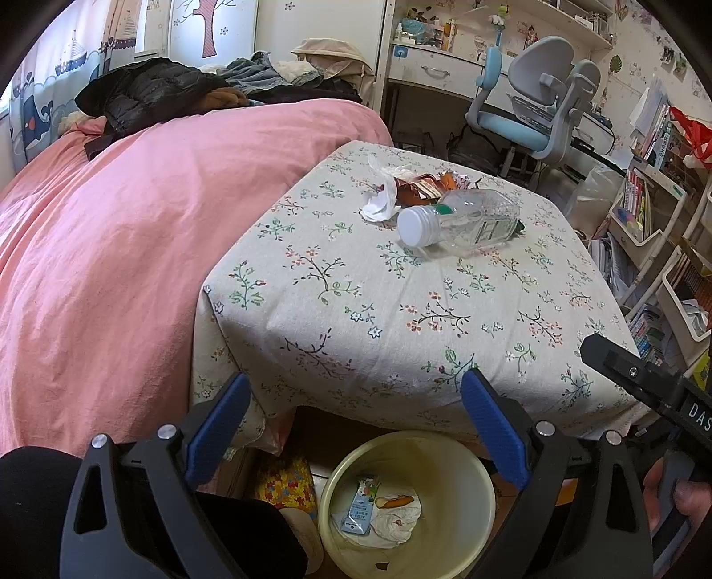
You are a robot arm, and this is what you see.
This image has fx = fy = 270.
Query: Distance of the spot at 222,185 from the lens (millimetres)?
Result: It's roughly 269 mm from the lens.
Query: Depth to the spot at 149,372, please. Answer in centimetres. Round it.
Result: I'd say 15 cm.
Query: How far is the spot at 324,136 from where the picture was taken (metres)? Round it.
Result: Looks like 0.45 m.
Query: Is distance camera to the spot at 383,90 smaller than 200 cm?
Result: Yes.
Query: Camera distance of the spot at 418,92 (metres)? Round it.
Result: It's 1.31 m away.
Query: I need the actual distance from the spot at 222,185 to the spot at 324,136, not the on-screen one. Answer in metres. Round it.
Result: Roughly 0.27 m.
